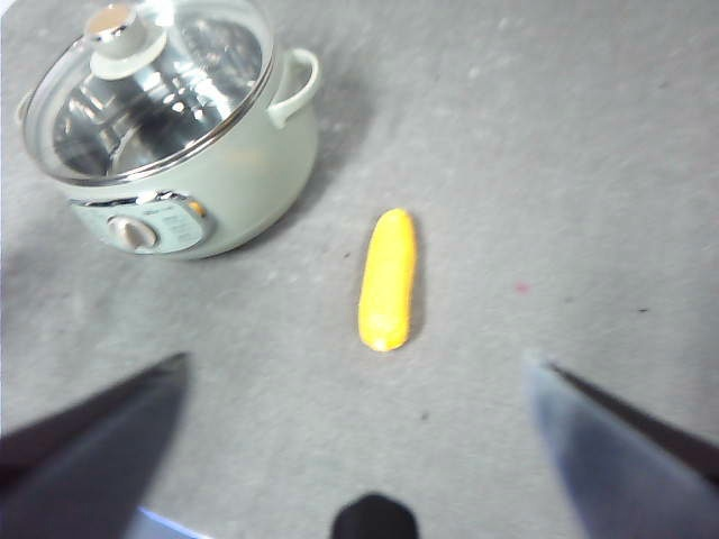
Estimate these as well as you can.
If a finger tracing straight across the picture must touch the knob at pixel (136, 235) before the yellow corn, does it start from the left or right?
left
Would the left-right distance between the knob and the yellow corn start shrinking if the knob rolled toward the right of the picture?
yes
